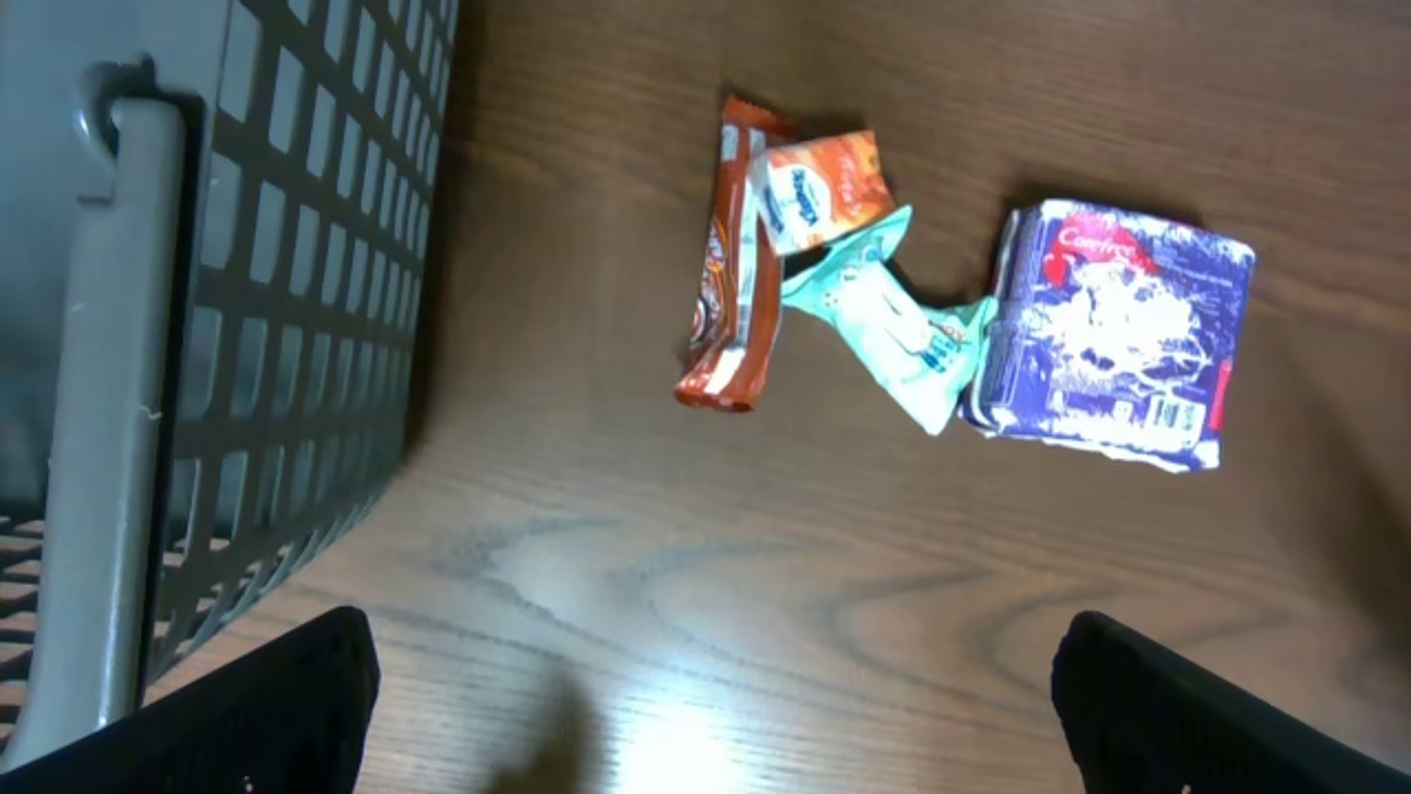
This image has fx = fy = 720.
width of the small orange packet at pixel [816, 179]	5 centimetres
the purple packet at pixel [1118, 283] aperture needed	12 centimetres
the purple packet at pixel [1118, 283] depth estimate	36 centimetres
